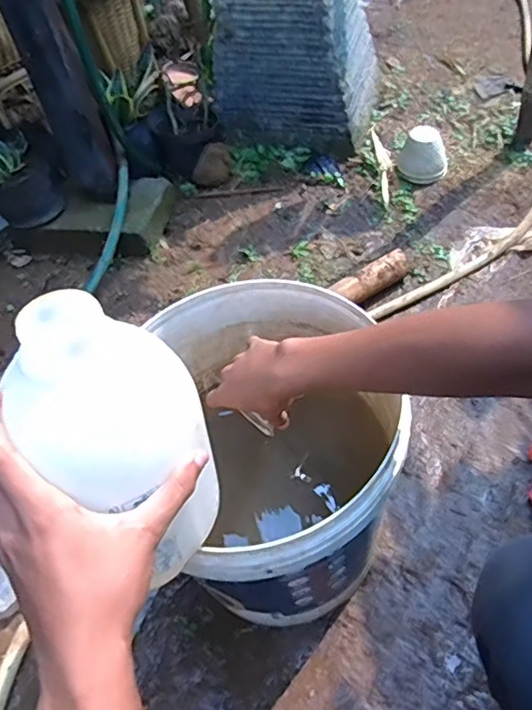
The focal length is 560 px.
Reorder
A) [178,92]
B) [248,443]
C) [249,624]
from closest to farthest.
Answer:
[248,443] < [249,624] < [178,92]

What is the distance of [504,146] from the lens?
1.389m

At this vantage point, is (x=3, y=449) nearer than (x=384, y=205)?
Yes

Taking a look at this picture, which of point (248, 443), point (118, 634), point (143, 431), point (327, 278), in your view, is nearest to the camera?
point (118, 634)

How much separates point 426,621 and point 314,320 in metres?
0.433

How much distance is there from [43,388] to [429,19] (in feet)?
7.355

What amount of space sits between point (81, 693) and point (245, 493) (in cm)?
38.8

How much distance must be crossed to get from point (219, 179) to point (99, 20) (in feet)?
1.474

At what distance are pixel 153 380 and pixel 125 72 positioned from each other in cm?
133.5

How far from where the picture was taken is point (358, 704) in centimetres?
71.6

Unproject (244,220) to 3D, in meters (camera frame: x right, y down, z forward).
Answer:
(-0.049, -0.336, 1.371)

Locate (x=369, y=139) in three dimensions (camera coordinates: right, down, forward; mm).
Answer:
(285, -597, 1477)

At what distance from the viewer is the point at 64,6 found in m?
1.036

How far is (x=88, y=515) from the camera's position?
0.356 meters

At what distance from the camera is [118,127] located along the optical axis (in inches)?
49.39

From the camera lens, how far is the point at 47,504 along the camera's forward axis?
0.345 metres

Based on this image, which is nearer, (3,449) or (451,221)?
(3,449)

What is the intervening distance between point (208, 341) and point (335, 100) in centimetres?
92.5

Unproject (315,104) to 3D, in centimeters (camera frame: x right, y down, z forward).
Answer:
(12.8, -64.6, 138.2)

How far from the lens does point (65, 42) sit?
1.092m

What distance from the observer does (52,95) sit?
3.787 ft

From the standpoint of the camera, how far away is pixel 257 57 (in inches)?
52.83

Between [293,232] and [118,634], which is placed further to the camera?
[293,232]
